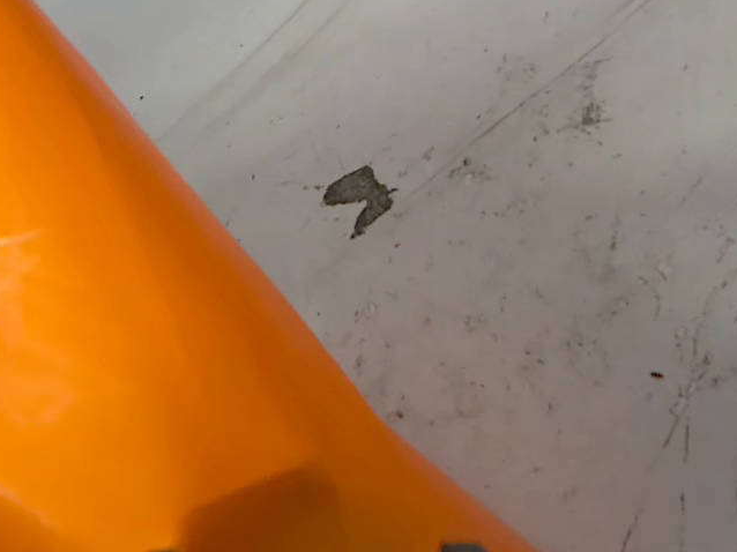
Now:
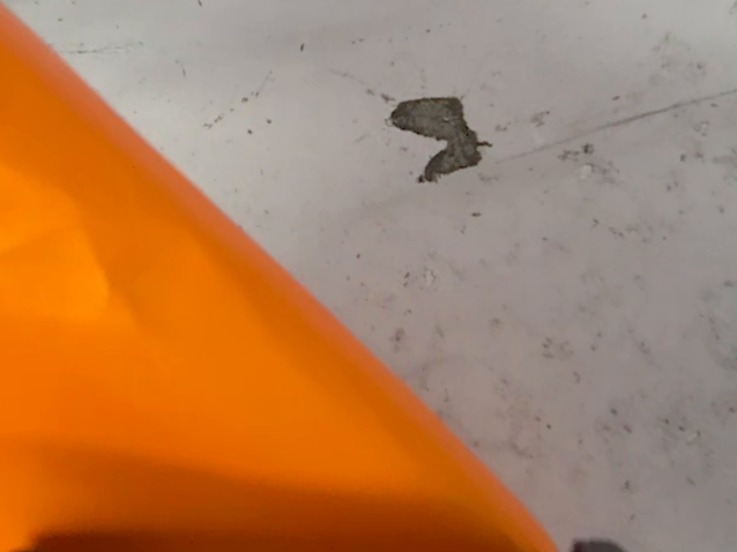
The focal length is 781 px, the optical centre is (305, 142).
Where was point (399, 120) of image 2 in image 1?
[329, 199]
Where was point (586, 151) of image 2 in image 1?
[466, 164]
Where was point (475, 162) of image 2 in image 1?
[389, 206]
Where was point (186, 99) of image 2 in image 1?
hidden
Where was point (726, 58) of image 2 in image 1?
[548, 54]
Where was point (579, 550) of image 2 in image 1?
on the gripper
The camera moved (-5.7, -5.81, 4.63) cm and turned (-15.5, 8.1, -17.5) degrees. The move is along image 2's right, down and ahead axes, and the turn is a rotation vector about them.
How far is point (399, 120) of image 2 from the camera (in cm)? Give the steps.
Same point in image 1: (329, 199)
Lens distortion: small
Corrected for the turn = (329, 199) rotated by (15.5, -8.1, 17.5) degrees = (233, -24)
Disparity in x = 233 - 399 = -166 px
Pixels from centre = 233 - 305 = -72 px
Depth = (focal length * move right - pixels from centre * move ahead) / disparity = (781 * (-5.7) - (-72) * 4.63) / (-166) = (-4451.7 - (-333.36)) / (-166) = -4118.34 / (-166) = 24.8 cm
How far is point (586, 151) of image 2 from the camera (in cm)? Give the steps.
Same point in image 1: (466, 164)
Lens distortion: small
Corrected for the turn = (466, 164) rotated by (15.5, -8.1, 17.5) degrees = (375, -15)
Disparity in x = 375 - 586 = -211 px
Pixels from centre = 375 - 305 = 70 px
Depth = (focal length * move right - pixels from centre * move ahead) / disparity = (781 * (-5.7) - 70 * 4.63) / (-211) = (-4451.7 - 324.1) / (-211) = -4775.8 / (-211) = 22.6 cm
